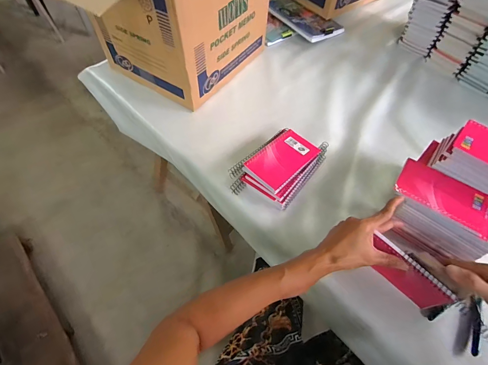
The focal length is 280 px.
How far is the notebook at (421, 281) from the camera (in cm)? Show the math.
Endpoints: (374, 233), (455, 302)
Real span ≈ 16.1 cm
Span in the image = √((455 - 374)² + (302 - 233)²) = 106 px
Depth = focal length · real span / span in the image = 280 · 16.1 / 106 = 42.5 cm
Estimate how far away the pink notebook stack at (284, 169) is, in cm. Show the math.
Endpoints: (290, 128), (237, 194)
Real span ≈ 16.4 cm
Span in the image = √((290 - 237)² + (194 - 128)²) = 85 px
Depth = focal length · real span / span in the image = 280 · 16.4 / 85 = 54.0 cm
